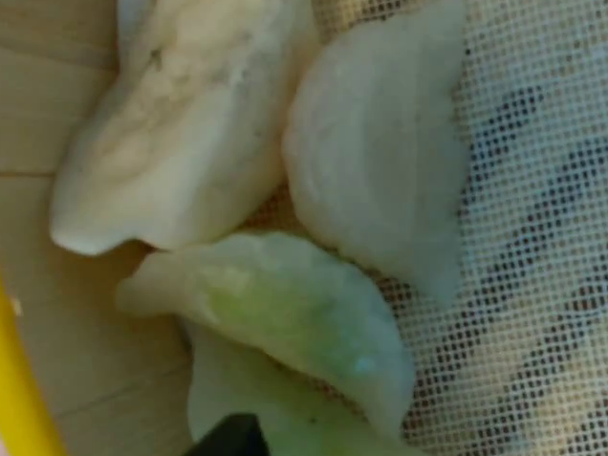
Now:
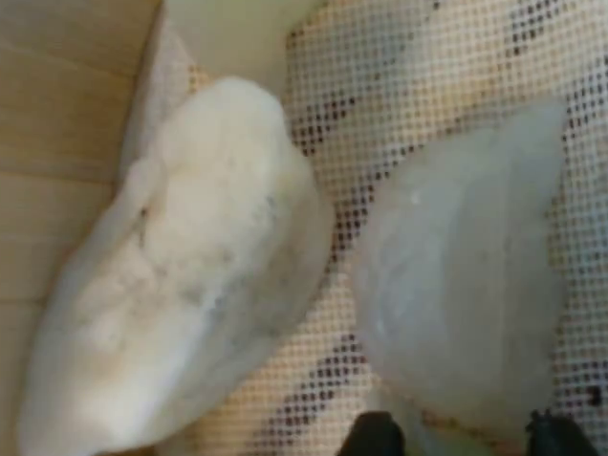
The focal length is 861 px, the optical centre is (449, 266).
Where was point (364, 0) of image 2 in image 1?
out of view
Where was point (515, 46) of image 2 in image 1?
out of view
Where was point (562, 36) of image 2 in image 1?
out of view
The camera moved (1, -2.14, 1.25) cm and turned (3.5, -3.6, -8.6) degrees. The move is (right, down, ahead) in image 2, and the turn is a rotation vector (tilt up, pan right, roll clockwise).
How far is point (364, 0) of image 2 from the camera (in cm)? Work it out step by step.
Same point in image 1: out of view, so can't triangulate
Depth ≈ 12.1 cm
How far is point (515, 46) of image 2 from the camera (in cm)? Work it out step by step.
Same point in image 1: out of view, so can't triangulate
Depth ≈ 11.5 cm
